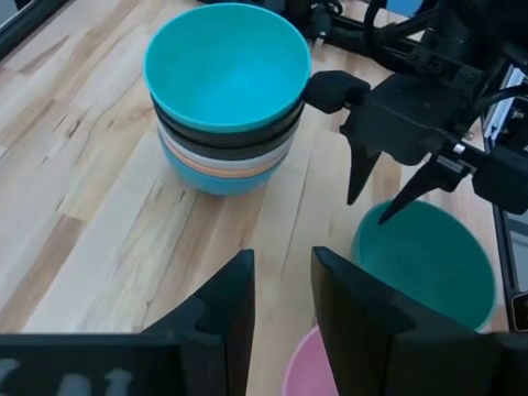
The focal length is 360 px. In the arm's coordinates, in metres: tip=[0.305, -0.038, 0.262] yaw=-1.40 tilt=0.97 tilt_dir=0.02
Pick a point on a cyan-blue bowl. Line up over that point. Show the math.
Cyan-blue bowl: pixel (227, 56)
Spot straight below the gripper: (198, 386)
Error right in the picture ≈ -0.008 m (as if seen from straight overhead; perspective puts the point's pixel right of the landing spot)
Error up in the picture ≈ 0.278 m
Picture right, in the arm's axes = (cos(yaw), sin(yaw)) = (cos(-1.40), sin(-1.40)) = (0.170, -0.985)
Picture up, in the arm's axes = (-sin(yaw), cos(yaw)) = (0.985, 0.170)
Move = error right * picture right + error up * picture up = -0.008 * (0.170, -0.985) + 0.278 * (0.985, 0.170) = (0.272, 0.055) m
New position = tip + move = (0.305, -0.038) + (0.272, 0.055) = (0.577, 0.017) m
Distance to move = sqrt(0.272^2 + 0.055^2) = 0.278 m
Lined up to begin with (within 0.02 m)? 0.278 >= 0.02, so no
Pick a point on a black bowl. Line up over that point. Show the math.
Black bowl: pixel (241, 139)
Spot straight below the gripper: (198, 386)
Error right in the picture ≈ 0.009 m
Error up in the picture ≈ 0.168 m
Picture right, in the arm's axes = (cos(yaw), sin(yaw)) = (cos(-1.40), sin(-1.40)) = (0.170, -0.985)
Picture up, in the arm's axes = (-sin(yaw), cos(yaw)) = (0.985, 0.170)
Move = error right * picture right + error up * picture up = 0.009 * (0.170, -0.985) + 0.168 * (0.985, 0.170) = (0.167, 0.020) m
New position = tip + move = (0.305, -0.038) + (0.167, 0.020) = (0.472, -0.018) m
Distance to move = sqrt(0.167^2 + 0.020^2) = 0.168 m
Lined up to begin with (within 0.02 m)? 0.168 >= 0.02, so no
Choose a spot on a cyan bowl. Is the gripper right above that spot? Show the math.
Cyan bowl: pixel (419, 252)
Spot straight below the gripper: (198, 386)
Error right in the picture ≈ 0.241 m
Error up in the picture ≈ 0.141 m
Picture right, in the arm's axes = (cos(yaw), sin(yaw)) = (cos(-1.40), sin(-1.40)) = (0.170, -0.985)
Picture up, in the arm's axes = (-sin(yaw), cos(yaw)) = (0.985, 0.170)
Move = error right * picture right + error up * picture up = 0.241 * (0.170, -0.985) + 0.141 * (0.985, 0.170) = (0.180, -0.213) m
New position = tip + move = (0.305, -0.038) + (0.180, -0.213) = (0.485, -0.251) m
Distance to move = sqrt(0.180^2 + (-0.213)^2) = 0.279 m
Lined up (within 0.02 m)? 0.279 >= 0.02, so no
